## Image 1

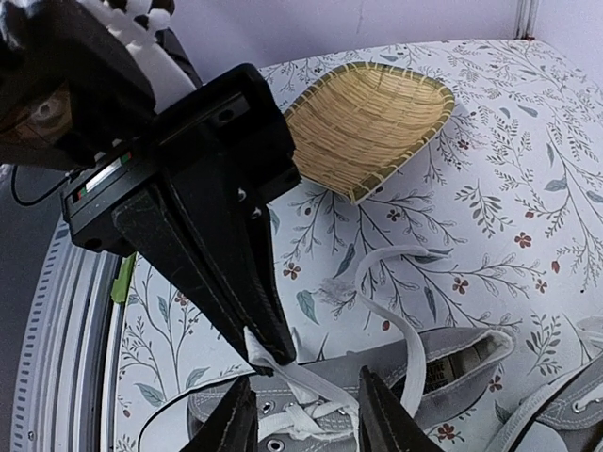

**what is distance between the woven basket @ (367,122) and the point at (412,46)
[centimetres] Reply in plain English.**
That's roughly 23.6 cm.

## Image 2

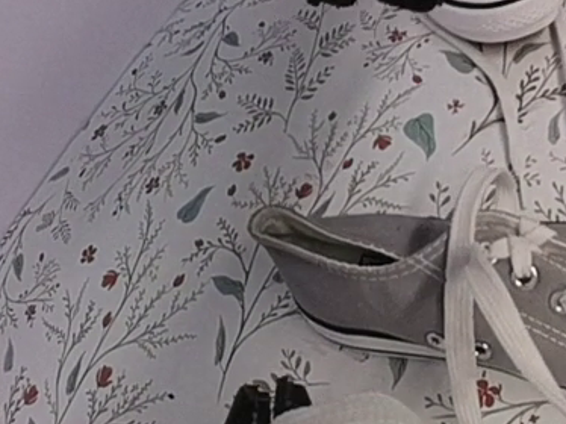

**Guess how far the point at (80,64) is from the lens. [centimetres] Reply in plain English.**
47.8 cm from the camera.

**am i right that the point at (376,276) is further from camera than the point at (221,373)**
nope

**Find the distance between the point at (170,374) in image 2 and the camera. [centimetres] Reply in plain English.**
I'd estimate 28.7 cm.

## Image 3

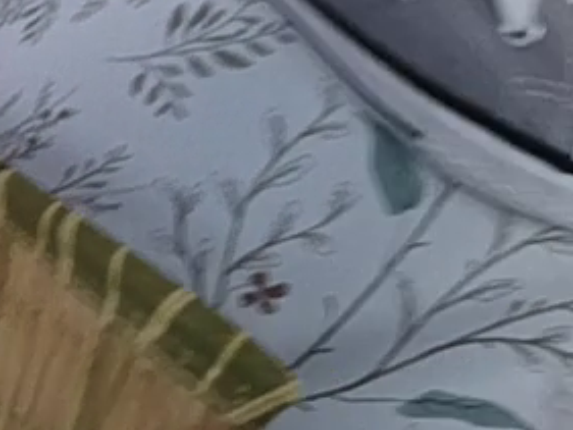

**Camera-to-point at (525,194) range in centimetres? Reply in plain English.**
Estimated at 16.8 cm.

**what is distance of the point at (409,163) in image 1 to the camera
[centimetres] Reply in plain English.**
The point at (409,163) in image 1 sits about 31.4 cm away.

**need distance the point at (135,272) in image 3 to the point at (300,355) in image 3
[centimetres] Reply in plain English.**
It comes to 5.0 cm.

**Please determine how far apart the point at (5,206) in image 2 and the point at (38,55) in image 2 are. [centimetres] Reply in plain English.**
Roughly 15.1 cm in a straight line.

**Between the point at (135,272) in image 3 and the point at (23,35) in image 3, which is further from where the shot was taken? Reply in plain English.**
Farther: the point at (23,35) in image 3

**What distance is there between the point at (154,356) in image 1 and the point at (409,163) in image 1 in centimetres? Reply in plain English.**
Somewhere around 30.7 cm.

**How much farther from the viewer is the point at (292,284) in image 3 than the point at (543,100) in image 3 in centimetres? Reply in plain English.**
It's 2.7 cm deeper.

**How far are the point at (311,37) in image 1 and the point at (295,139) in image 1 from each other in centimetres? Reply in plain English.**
Roughly 32.1 cm.

